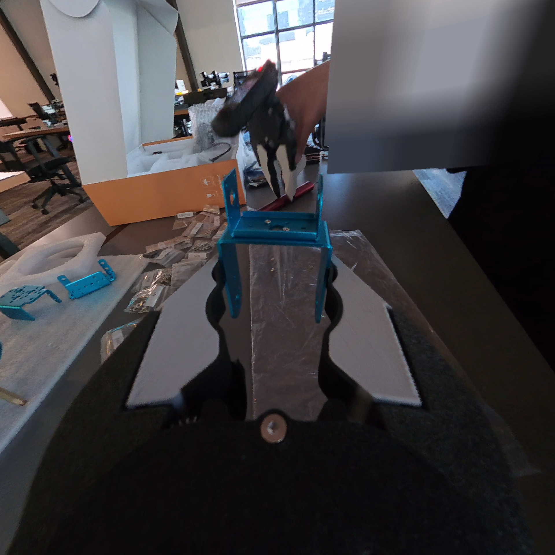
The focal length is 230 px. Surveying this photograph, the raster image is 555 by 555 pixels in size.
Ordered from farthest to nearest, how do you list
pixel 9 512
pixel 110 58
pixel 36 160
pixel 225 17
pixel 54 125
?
pixel 225 17 → pixel 54 125 → pixel 36 160 → pixel 110 58 → pixel 9 512

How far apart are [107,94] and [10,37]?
8.133 metres

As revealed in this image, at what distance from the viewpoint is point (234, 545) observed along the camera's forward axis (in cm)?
3.7

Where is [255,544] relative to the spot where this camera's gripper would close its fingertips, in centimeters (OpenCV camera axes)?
(-0.3, 5.7, -11.5)

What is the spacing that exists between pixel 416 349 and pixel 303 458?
0.164 ft

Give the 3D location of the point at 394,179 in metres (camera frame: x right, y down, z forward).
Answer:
(0.247, -0.206, 0.493)

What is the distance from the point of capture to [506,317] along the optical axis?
22.5 centimetres

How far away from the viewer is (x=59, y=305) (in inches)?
12.07

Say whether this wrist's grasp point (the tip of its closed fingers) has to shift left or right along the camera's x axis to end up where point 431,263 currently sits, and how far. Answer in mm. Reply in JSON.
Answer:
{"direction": "right", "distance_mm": 193}

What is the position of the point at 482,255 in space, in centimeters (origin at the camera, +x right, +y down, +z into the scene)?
(24.7, -2.6, 28.1)

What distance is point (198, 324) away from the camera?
8.3 cm

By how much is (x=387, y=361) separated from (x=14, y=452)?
0.959 ft

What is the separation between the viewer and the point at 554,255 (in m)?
0.197

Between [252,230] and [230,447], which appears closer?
[230,447]

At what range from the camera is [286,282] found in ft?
0.970

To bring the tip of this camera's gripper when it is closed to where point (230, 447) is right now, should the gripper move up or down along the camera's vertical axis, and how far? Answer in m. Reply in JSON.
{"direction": "down", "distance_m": 0.050}

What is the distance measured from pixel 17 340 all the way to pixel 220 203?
1.152 feet

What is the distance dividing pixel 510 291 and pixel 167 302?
318mm

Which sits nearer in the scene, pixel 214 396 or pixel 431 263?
pixel 214 396

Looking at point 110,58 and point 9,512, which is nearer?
point 9,512

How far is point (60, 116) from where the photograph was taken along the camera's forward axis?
4034mm

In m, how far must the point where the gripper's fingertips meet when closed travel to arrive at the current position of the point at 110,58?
0.400

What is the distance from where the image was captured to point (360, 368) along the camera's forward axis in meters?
0.069

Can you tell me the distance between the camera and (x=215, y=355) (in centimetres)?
7.2

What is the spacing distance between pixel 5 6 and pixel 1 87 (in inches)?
57.52

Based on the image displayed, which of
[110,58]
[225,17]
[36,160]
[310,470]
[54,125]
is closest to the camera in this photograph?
[310,470]

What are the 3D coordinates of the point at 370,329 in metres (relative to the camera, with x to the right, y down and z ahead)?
(0.033, 0.018, 0.082)
